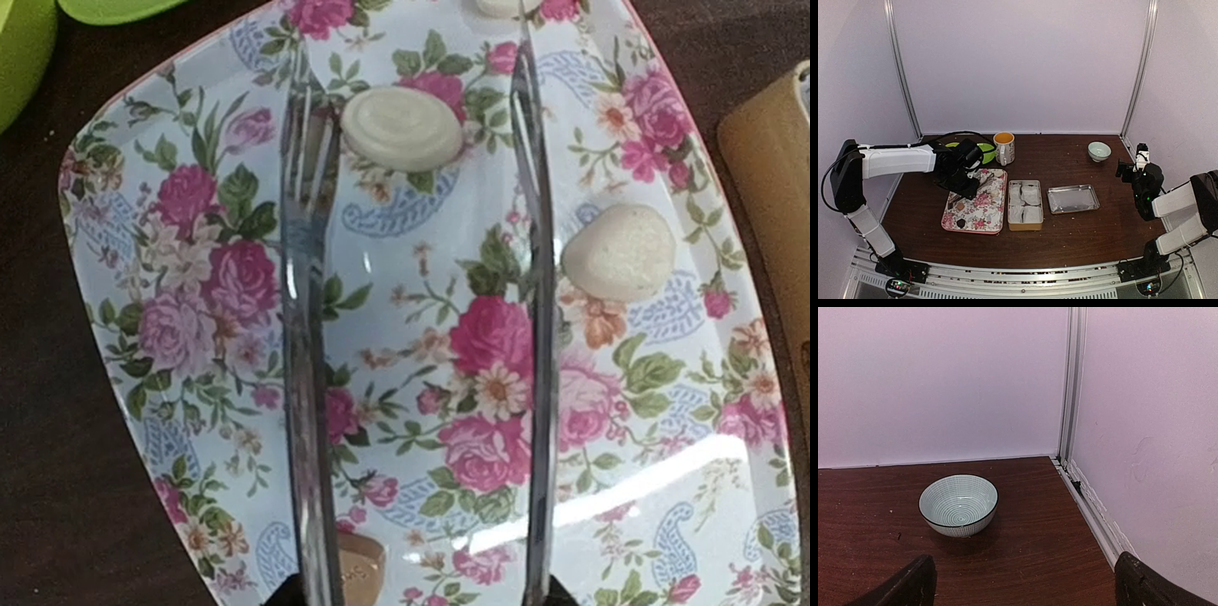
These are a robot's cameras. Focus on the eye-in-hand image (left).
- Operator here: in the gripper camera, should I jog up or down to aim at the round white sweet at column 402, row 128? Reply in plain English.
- It's up.
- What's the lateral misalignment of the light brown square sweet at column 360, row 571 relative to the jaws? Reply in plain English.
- Best guess: 2.0cm left.
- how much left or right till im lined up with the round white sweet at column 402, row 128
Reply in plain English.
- 0.6cm left, more or less.
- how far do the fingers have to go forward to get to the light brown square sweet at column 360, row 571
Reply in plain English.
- 4.3cm from the fingertips.
